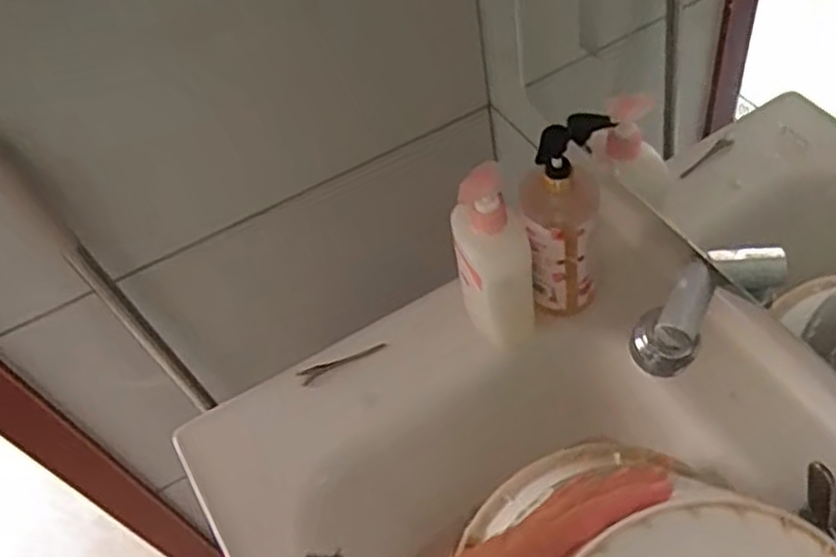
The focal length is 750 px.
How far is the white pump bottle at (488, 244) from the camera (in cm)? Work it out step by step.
Opposite edges: (477, 166), (509, 348)
Real size ≈ 16.0 cm
Size in pixels = √((509 − 477)² + (348 − 166)²) = 185 px
Depth = focal length × real size ÷ size in pixels = 750 × 16.0 ÷ 185 = 64.9 cm
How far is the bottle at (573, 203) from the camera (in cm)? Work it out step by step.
Opposite edges: (575, 114), (550, 314)
Real size ≈ 17.6 cm
Size in pixels = √((575 − 550)² + (314 − 114)²) = 202 px
Depth = focal length × real size ÷ size in pixels = 750 × 17.6 ÷ 202 = 65.3 cm
